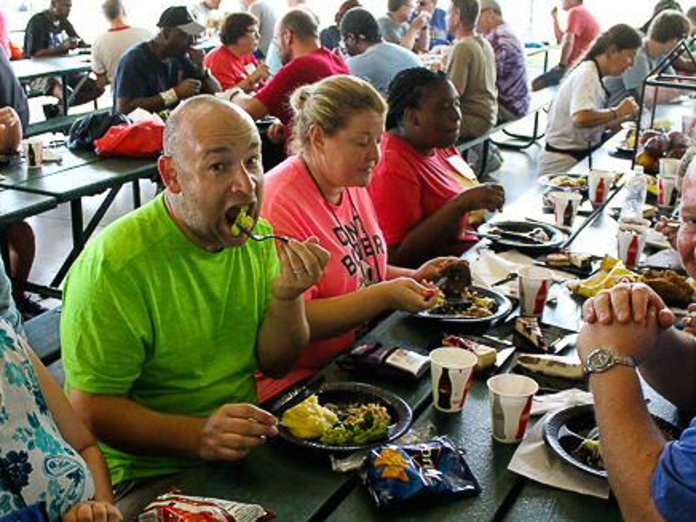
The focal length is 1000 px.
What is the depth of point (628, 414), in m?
1.39
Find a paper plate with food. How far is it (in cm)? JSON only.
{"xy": [586, 438], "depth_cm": 159.1}
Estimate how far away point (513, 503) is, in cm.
143.0
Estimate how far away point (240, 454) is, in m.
1.48
